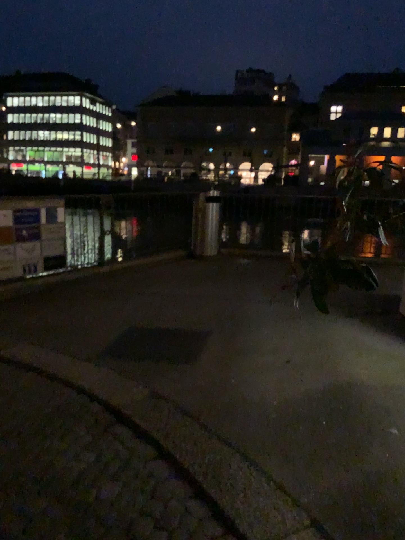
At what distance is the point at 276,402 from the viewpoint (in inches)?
112

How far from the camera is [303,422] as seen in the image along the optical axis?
262 centimetres

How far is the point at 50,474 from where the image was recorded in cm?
216

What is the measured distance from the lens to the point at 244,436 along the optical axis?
248cm

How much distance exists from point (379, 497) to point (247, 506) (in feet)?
1.94

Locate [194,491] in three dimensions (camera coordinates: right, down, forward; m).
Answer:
(-0.04, 1.05, 2.07)

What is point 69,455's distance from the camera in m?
2.32

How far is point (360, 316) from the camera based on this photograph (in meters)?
4.53

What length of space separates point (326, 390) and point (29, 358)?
229 centimetres

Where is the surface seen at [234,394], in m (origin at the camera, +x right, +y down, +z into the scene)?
(0.22, 0.87, 2.98)

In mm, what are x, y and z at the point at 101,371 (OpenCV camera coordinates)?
(-751, 801, 3355)

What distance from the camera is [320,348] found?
375cm

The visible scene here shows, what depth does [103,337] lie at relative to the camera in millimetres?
4039

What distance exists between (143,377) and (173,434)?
775 mm

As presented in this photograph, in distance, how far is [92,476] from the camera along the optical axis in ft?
7.08

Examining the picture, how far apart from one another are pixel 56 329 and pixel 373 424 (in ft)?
9.54

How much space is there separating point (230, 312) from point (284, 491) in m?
2.82
